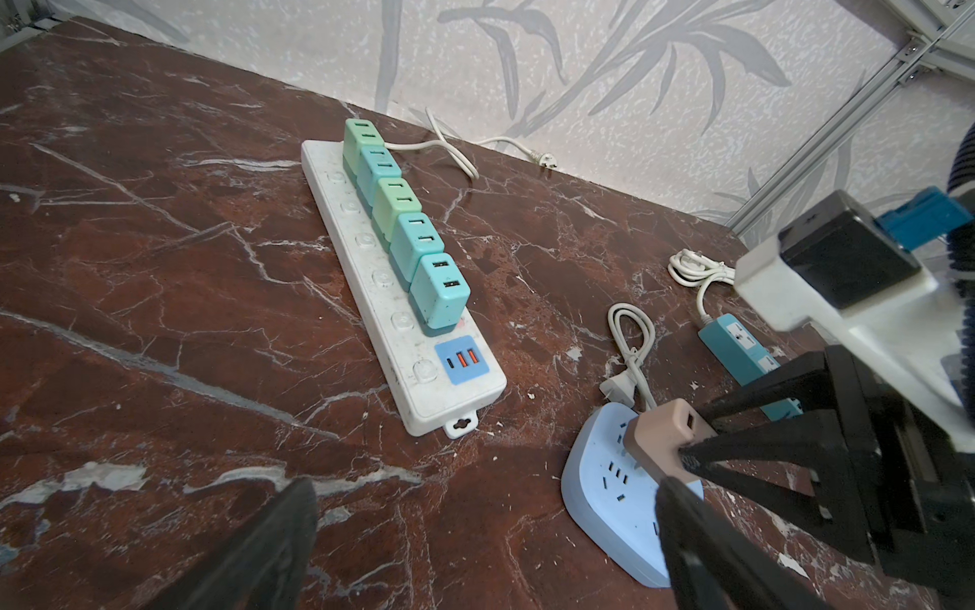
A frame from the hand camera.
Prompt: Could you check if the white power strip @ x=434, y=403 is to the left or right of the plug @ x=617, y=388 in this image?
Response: Left.

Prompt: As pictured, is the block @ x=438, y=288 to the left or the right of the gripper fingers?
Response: Left.

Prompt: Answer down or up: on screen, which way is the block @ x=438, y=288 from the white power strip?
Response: Up.

